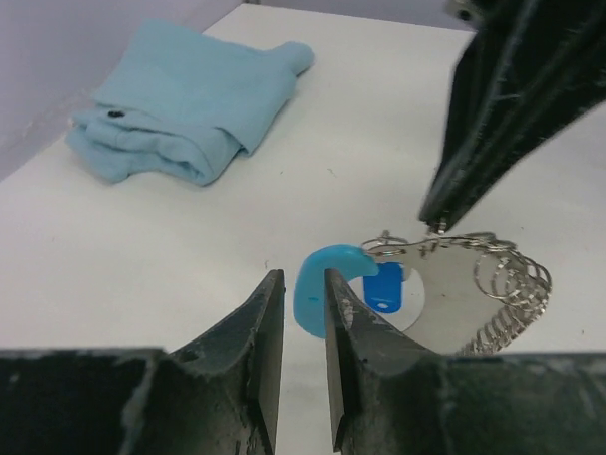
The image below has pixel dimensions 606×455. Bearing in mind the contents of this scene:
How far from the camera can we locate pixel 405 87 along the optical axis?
525 mm

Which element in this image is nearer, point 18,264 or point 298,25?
point 18,264

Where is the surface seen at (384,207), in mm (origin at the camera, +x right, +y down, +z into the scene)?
(83, -20, 397)

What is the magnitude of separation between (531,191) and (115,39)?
61.2cm

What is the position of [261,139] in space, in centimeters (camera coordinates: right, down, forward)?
(-5.1, -10.8, 47.7)

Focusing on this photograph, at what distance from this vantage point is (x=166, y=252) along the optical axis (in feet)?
1.299

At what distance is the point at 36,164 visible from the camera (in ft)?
1.701

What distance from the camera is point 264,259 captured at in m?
0.375

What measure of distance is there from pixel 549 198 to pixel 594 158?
0.276 feet

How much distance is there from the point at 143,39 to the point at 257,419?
1.952 ft

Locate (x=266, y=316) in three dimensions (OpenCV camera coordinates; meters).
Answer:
(-0.009, 0.022, 0.097)

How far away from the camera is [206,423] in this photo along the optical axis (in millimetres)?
50

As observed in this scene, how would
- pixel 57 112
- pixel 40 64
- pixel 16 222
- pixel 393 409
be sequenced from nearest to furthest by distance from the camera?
pixel 393 409
pixel 16 222
pixel 40 64
pixel 57 112

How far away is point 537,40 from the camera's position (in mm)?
117

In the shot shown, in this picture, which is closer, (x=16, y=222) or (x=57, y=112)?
(x=16, y=222)

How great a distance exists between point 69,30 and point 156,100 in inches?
6.93

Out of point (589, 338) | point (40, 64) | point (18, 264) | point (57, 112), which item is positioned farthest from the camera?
point (57, 112)

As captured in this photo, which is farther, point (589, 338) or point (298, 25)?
point (298, 25)

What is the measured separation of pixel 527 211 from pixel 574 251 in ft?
0.180

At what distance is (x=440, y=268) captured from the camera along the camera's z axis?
7.22 inches

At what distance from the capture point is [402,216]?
388 mm

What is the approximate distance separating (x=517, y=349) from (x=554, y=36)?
0.249 meters

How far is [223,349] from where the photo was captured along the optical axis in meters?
0.077
